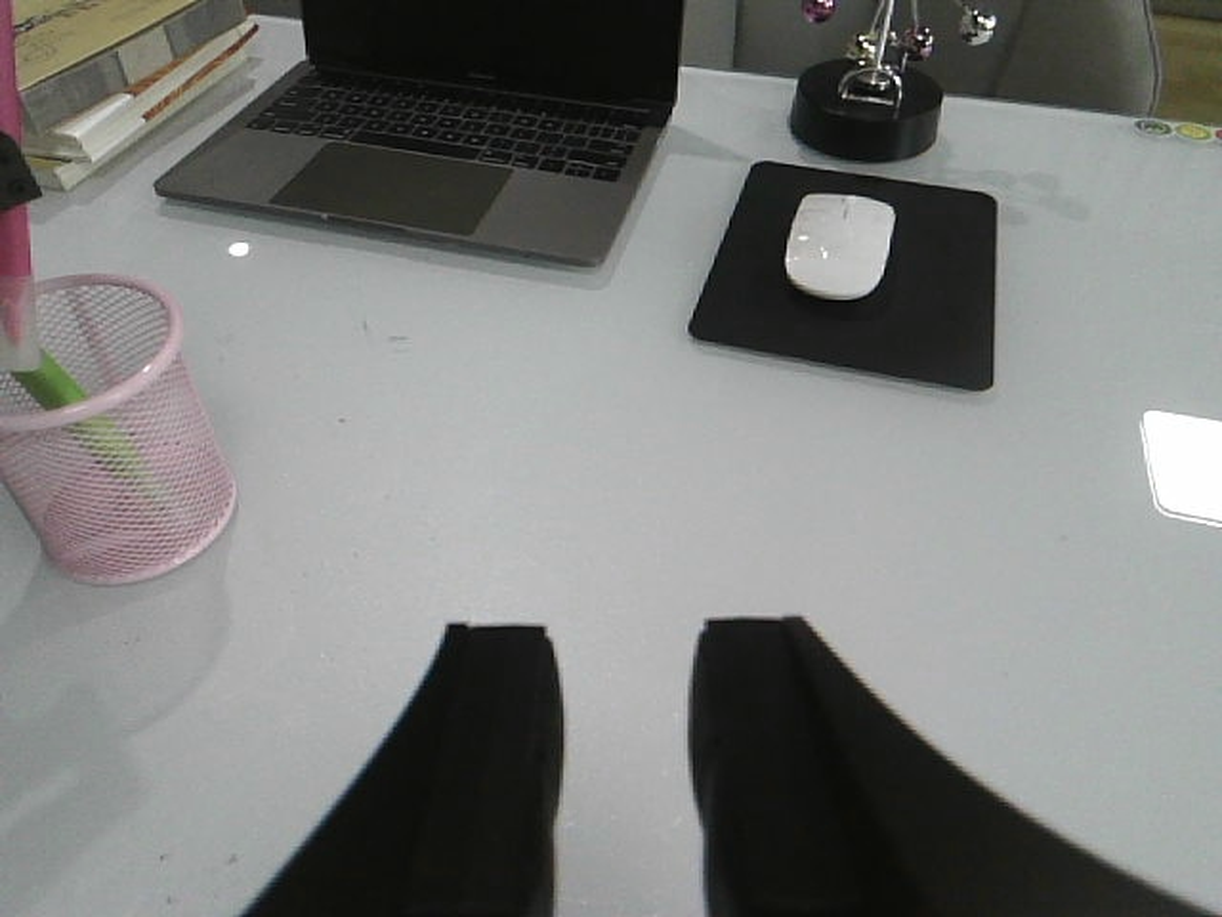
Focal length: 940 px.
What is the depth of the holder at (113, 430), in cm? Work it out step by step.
Physical span ~ 12.8 cm
Edge pixels: (47, 282), (151, 577)
Span in pixels = sqrt((151 - 47)**2 + (577 - 282)**2) = 313 px
Distance from the camera = focal length * physical span / span in pixels = 940 * 12.8 / 313 = 38.4 cm
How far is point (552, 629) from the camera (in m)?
0.386
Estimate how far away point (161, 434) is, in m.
0.368
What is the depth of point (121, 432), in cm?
35.2
